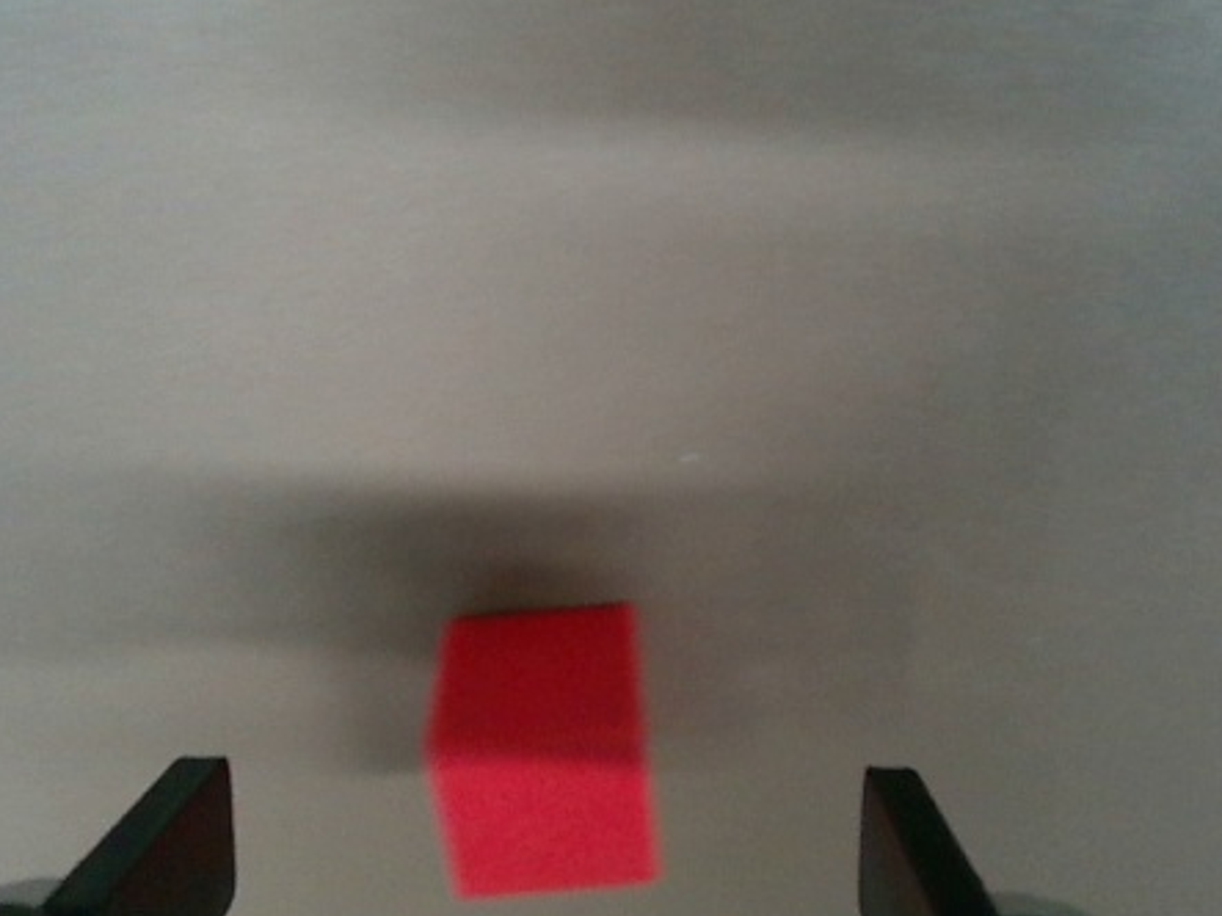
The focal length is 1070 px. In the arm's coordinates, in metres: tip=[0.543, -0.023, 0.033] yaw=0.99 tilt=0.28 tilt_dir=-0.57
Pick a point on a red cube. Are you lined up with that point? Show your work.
Red cube: at (542, 749)
Where the gripper would land: (549, 814)
Offset right in the image ≈ 0.000 m
Offset up in the image ≈ 0.012 m
Image right, in the arm's axes = (cos(yaw), sin(yaw)) = (cos(0.99), sin(0.99)) = (0.549, 0.836)
Image up, in the arm's axes = (-sin(yaw), cos(yaw)) = (-0.836, 0.549)
Move = offset right * image right + offset up * image up = 0.000 * (0.549, 0.836) + 0.012 * (-0.836, 0.549) = (-0.010, 0.007) m
Target = tip + move = (0.543, -0.023) + (-0.010, 0.007) = (0.533, -0.016) m
Length of the move = sqrt((-0.010)^2 + 0.007^2) = 0.012 m
Lined up (within 0.02 m)? 0.012 < 0.02, so yes
